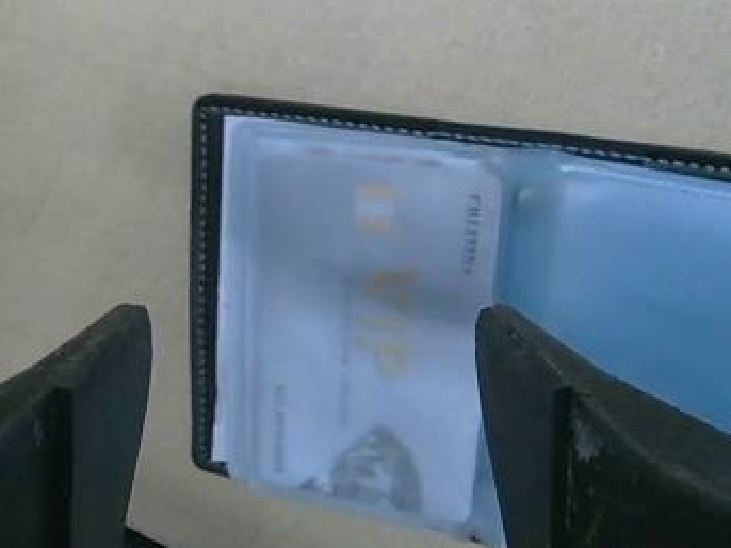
How far is the pale card at (369, 331) from me, looking through this camera? (Unit: centimeters)
19.7

I need to know which of point (448, 229) and point (124, 468) is farther from the camera.
point (448, 229)

Let me know the depth of point (683, 256). (Unit: centimeters)
16.9

Is distance camera to point (116, 227) smaller than 9 cm? (yes/no)
No.

What distance is there between the pale card at (369, 331) and point (683, 256)? (Unit: centimeters)
7.0

Okay, how far behind point (678, 224) does point (41, 41) sit? (Unit: centimeters)
4.3

distance from camera to point (305, 519)? (Unit: centimeters)
23.2

